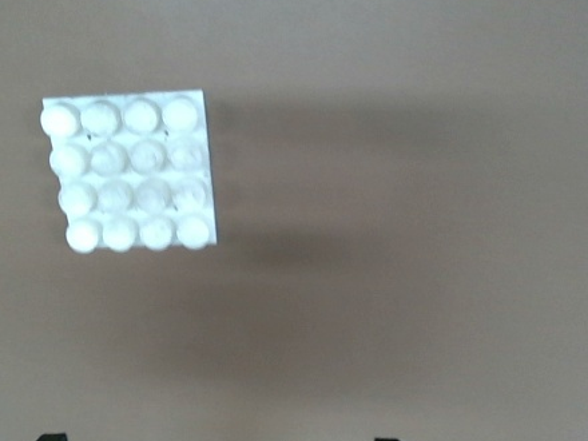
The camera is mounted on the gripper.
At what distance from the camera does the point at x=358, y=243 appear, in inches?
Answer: 17.7 inches
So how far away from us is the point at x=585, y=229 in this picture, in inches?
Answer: 17.6 inches
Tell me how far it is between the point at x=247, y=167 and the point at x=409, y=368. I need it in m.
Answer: 0.246 meters
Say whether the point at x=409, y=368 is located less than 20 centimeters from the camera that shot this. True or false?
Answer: False
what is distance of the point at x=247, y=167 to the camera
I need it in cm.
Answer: 42.9 centimeters
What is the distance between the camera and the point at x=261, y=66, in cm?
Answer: 40.1 centimeters
